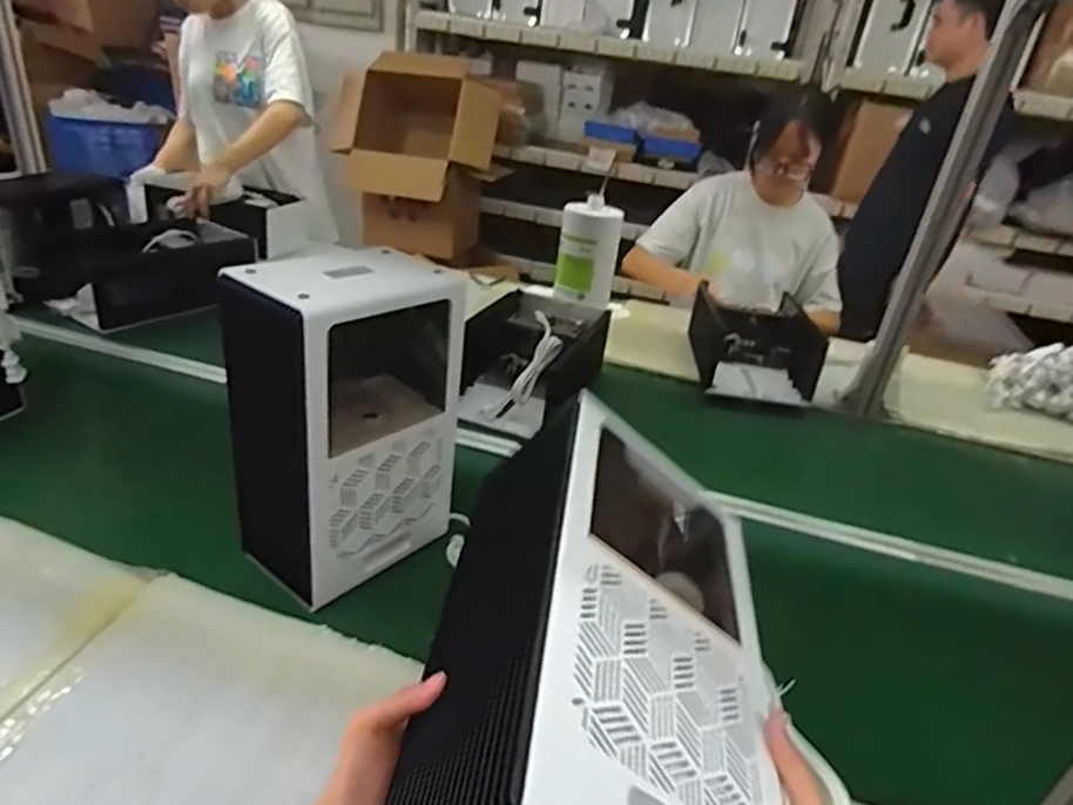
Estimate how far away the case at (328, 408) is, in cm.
74.3
